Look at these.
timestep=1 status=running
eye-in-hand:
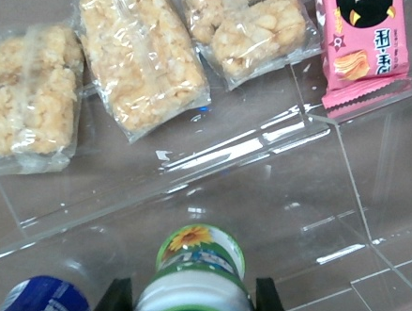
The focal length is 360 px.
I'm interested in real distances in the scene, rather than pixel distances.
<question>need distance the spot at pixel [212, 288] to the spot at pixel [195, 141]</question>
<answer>16.9 centimetres.</answer>
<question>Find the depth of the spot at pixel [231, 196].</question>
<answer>29.7 centimetres.</answer>
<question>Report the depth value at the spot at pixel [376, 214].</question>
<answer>29.5 centimetres.</answer>
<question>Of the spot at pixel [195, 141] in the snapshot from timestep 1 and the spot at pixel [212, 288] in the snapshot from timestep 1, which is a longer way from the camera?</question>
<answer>The spot at pixel [195, 141] in the snapshot from timestep 1.</answer>
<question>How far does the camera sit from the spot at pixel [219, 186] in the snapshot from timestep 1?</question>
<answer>29.6 centimetres.</answer>
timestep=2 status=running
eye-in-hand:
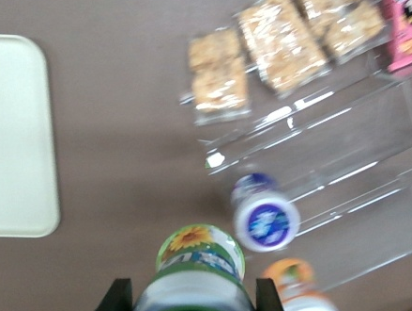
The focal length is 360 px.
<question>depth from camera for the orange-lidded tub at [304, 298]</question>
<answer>29.5 centimetres.</answer>
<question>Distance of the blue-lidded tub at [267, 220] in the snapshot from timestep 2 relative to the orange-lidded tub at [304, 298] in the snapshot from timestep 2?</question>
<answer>7.5 centimetres.</answer>
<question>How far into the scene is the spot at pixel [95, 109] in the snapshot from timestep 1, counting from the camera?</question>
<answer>28.8 centimetres.</answer>
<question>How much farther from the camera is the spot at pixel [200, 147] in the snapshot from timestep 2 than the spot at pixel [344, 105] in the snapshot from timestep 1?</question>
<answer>25.1 centimetres.</answer>
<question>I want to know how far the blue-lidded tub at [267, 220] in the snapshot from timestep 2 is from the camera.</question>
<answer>33.0 centimetres.</answer>
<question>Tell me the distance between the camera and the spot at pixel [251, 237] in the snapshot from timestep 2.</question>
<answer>33.4 centimetres.</answer>
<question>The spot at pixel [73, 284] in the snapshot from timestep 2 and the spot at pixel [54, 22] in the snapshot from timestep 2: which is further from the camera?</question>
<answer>The spot at pixel [73, 284] in the snapshot from timestep 2.</answer>
